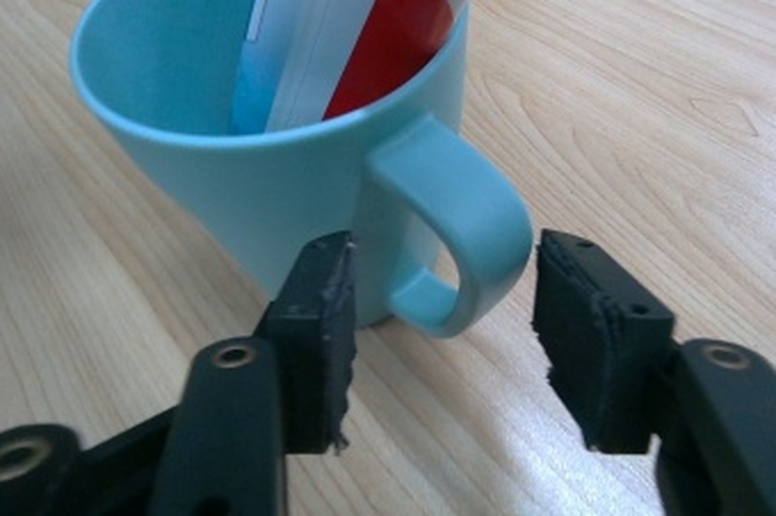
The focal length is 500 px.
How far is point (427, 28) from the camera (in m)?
0.093
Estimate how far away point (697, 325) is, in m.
0.164
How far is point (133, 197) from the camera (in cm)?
21.6
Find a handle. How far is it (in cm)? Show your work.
Location: (434, 179)
Opposite edges: (368, 165), (500, 297)
Size in pixels = √((500 − 368)² + (297 − 165)²) = 187 px
Actual size ≈ 3.1 cm
Depth = focal length × actual size ÷ size in pixels = 500 × 3.1 ÷ 187 = 8.3 cm
